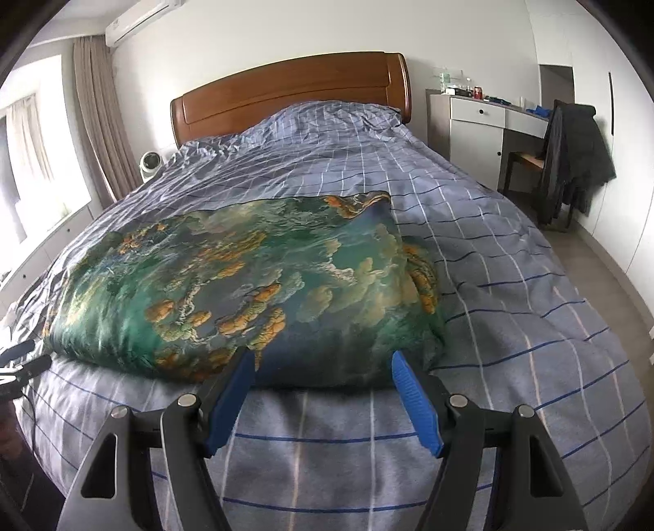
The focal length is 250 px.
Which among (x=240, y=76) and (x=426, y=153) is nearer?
(x=426, y=153)

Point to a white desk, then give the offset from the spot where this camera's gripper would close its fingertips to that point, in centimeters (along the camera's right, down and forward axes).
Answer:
(486, 122), offset (100.1, -101.1, 92.7)

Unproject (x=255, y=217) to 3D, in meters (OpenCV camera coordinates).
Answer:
(-0.085, -0.081, 0.303)

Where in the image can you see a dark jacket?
(571, 154)

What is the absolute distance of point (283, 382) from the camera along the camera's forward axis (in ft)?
0.539

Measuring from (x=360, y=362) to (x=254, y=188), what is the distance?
1.842ft

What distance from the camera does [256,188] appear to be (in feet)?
1.943

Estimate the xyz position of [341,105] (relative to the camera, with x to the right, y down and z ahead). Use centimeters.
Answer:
(11.2, -105.3, 123.5)

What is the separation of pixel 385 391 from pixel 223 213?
30.5 cm

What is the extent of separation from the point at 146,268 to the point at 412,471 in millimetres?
313

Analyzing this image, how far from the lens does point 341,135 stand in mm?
1090

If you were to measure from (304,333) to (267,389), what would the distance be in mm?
61

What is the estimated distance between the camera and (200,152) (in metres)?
1.297

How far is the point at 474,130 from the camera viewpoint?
111.9 cm

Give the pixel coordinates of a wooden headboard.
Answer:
[294,94]

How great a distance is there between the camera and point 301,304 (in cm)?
17.1

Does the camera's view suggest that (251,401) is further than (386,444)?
Yes

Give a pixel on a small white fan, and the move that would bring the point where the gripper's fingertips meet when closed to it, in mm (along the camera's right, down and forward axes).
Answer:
(148, 164), offset (-1534, -1071, 1515)

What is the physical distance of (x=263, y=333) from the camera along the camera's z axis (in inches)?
6.31

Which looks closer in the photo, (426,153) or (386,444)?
(386,444)

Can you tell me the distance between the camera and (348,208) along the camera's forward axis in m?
0.300
